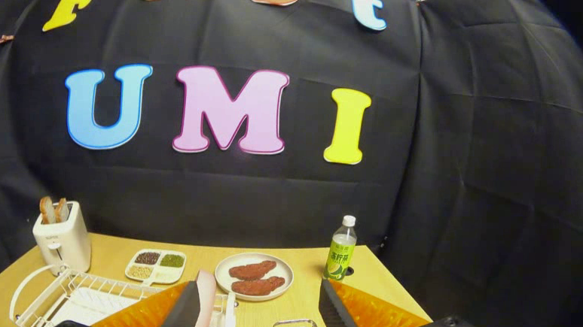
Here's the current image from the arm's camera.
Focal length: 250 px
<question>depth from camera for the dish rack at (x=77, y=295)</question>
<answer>31.6 centimetres.</answer>
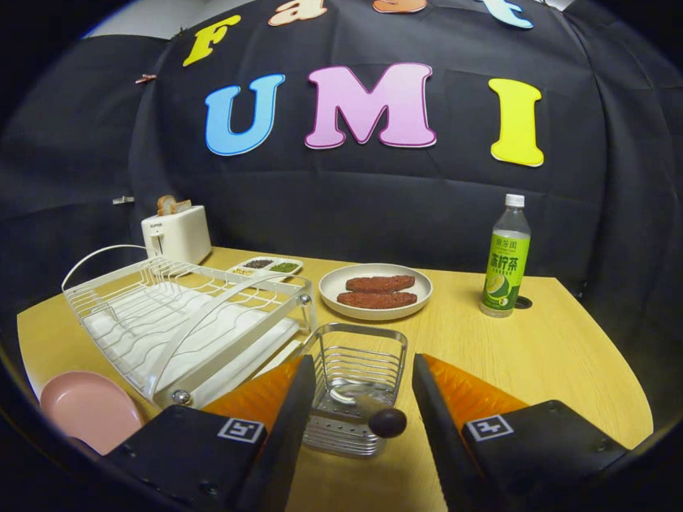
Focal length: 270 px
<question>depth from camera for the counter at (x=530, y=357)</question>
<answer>25.2 centimetres.</answer>
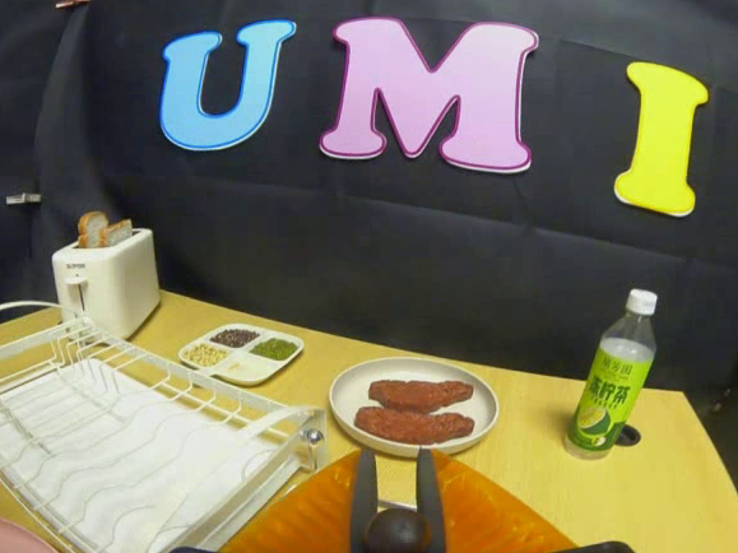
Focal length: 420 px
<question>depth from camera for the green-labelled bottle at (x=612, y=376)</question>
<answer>35.0 centimetres.</answer>
